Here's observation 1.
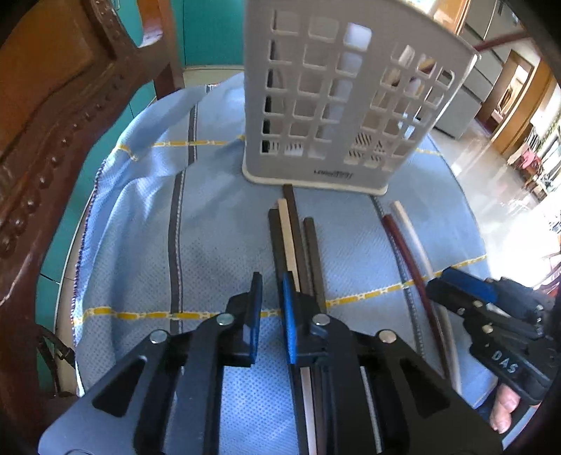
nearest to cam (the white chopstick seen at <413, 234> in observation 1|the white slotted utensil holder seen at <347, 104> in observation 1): the white slotted utensil holder
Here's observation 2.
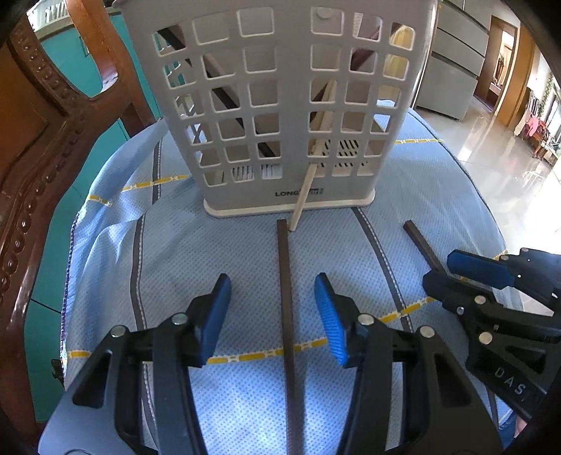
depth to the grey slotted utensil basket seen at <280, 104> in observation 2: 8.5 cm
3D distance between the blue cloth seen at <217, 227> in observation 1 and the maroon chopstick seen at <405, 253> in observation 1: 14.6 cm
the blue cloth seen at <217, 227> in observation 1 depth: 13.9 cm
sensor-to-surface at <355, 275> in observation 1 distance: 13.9 cm
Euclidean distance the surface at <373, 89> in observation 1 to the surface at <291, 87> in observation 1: 4.6 cm
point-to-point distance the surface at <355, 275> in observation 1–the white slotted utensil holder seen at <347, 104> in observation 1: 11.0 cm
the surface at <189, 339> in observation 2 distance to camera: 7.0 cm
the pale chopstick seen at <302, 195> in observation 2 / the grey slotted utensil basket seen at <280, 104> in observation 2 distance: 6.1 cm
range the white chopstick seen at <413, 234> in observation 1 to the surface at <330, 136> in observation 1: 11.3 cm
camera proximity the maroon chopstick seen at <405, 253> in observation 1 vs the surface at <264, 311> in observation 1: the surface at <264, 311> in observation 1
